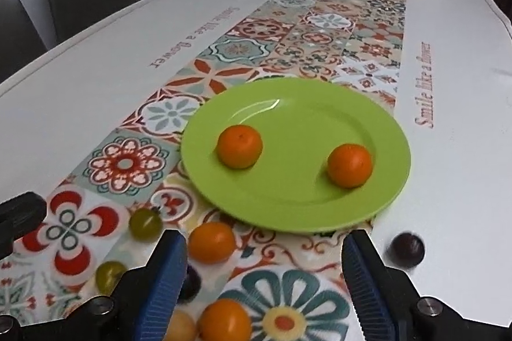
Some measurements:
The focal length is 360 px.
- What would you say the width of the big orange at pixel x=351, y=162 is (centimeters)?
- 3.9 cm
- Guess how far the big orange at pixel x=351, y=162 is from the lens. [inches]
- 11.5 in
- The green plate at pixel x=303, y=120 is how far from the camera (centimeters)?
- 38.5 cm
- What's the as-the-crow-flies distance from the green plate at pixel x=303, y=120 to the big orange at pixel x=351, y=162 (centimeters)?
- 10.5 cm
